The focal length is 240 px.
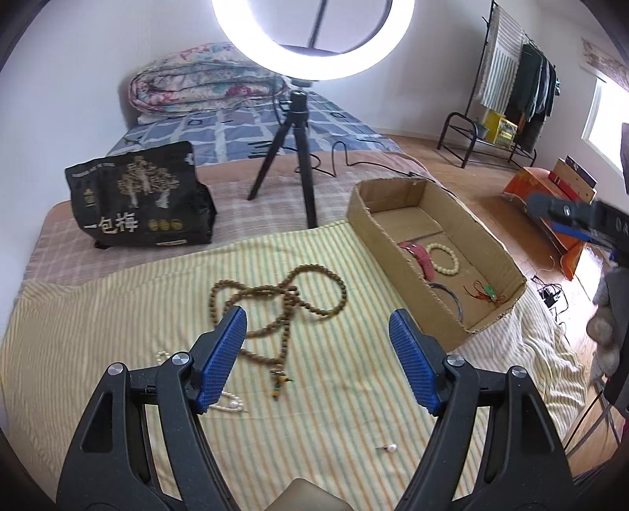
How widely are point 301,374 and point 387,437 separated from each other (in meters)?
0.108

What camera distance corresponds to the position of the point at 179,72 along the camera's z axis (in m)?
0.674

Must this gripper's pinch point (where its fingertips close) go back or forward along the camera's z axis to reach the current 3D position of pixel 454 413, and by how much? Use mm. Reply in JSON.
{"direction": "back", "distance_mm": 84}

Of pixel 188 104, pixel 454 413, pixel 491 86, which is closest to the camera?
pixel 454 413

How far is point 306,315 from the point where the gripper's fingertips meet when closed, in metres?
0.135

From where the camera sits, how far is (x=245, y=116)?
0.798 meters

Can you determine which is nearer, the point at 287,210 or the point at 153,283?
the point at 153,283

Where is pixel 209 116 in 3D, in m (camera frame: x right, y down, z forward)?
(-0.421, -0.521, 0.795)

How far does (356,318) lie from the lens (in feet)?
0.853

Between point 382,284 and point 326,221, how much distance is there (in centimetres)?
14.0

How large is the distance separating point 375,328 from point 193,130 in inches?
31.88

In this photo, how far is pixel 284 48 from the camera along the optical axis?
201 mm

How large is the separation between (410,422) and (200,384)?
0.715 feet

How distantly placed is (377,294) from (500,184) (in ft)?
6.399

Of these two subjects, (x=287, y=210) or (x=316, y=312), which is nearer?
(x=316, y=312)

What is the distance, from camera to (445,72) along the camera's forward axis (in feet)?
4.646

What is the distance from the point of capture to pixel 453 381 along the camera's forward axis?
6.1 centimetres

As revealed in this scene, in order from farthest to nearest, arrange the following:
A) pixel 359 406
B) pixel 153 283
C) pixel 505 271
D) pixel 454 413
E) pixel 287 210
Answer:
1. pixel 287 210
2. pixel 505 271
3. pixel 153 283
4. pixel 359 406
5. pixel 454 413

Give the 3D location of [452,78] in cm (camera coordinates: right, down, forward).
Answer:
(119.5, -147.6, 146.3)

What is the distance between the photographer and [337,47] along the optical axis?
0.739 ft

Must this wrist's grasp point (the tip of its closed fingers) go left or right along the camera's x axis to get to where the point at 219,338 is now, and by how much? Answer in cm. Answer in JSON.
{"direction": "left", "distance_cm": 3.7}

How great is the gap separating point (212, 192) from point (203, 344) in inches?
14.89

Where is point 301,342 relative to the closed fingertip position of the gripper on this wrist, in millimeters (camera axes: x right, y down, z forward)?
(-14, 63, 106)

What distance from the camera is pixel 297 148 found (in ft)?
1.032

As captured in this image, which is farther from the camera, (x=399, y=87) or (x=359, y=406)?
(x=399, y=87)

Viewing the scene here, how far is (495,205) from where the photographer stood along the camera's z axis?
1.211 m

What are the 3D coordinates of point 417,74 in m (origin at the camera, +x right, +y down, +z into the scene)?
(0.803, -1.366, 1.419)
